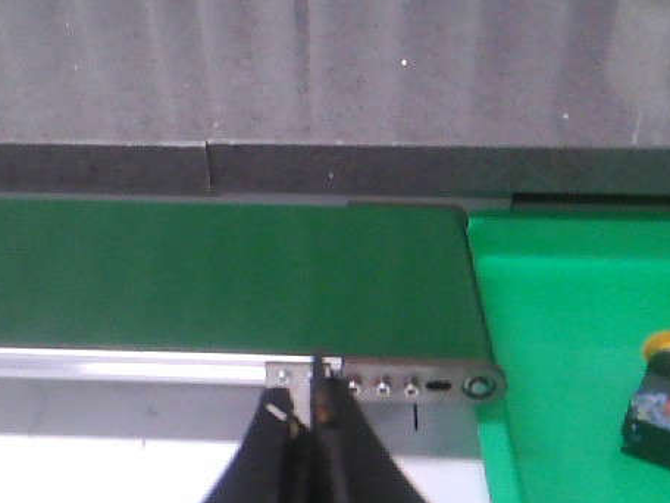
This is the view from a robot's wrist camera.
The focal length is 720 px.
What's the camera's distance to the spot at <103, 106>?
about 56.7 centimeters
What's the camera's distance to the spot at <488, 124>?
about 53.7 centimeters
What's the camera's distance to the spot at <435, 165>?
about 51.8 centimeters
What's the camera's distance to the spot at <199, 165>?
about 52.2 centimeters
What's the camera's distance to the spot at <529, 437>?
about 41.6 centimeters
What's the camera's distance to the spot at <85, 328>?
about 38.4 centimeters
